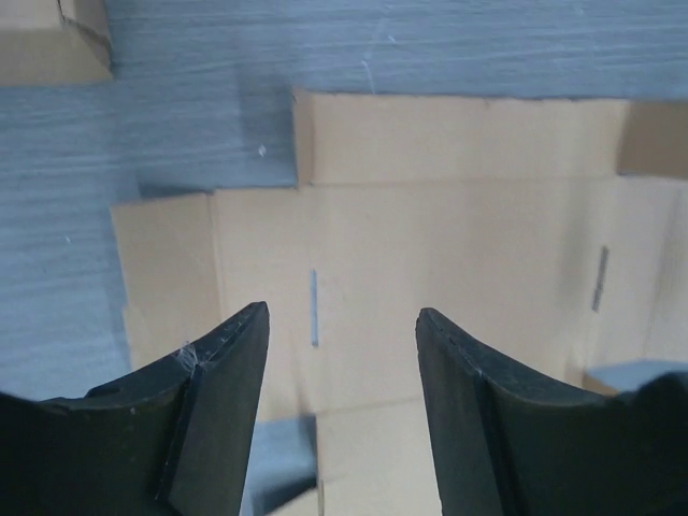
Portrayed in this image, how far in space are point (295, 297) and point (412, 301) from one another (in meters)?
0.09

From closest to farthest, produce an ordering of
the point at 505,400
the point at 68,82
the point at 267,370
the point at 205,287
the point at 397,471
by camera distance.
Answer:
the point at 505,400 < the point at 68,82 < the point at 205,287 < the point at 267,370 < the point at 397,471

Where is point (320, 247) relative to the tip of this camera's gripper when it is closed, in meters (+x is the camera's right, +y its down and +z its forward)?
(-0.015, -0.026, 0.150)

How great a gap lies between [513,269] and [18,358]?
1.185 ft

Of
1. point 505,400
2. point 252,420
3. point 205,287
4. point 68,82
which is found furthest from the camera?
point 205,287

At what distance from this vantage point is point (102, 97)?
242 mm

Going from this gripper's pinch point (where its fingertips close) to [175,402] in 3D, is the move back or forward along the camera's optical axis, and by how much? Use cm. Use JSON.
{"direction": "back", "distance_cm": 8.0}

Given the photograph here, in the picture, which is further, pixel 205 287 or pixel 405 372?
pixel 405 372

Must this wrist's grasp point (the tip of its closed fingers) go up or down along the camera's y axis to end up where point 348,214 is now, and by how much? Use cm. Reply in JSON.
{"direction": "up", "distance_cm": 4.9}

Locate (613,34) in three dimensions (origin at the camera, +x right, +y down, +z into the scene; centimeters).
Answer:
(20.0, -16.7, 30.9)

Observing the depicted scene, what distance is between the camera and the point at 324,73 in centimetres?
26.8

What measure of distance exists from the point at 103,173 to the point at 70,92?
0.05 metres

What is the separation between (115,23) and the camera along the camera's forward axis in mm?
234

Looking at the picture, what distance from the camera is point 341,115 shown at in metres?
0.28

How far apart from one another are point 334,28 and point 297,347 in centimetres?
21.9

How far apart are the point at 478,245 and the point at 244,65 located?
0.21 m

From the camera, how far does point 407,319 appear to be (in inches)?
13.05

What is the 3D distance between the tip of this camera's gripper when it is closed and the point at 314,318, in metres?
0.17

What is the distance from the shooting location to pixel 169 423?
6.7 centimetres

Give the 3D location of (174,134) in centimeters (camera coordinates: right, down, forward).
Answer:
(-10.4, -7.7, 25.7)

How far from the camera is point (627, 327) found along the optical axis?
1.287ft

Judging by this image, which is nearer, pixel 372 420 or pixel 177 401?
pixel 177 401

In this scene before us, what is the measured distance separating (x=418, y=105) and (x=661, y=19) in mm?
205

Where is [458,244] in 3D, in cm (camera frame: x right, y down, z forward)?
(8.8, -1.2, 32.5)

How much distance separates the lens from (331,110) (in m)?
0.28

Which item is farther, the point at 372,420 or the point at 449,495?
the point at 372,420

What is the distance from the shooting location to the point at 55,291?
0.866 ft
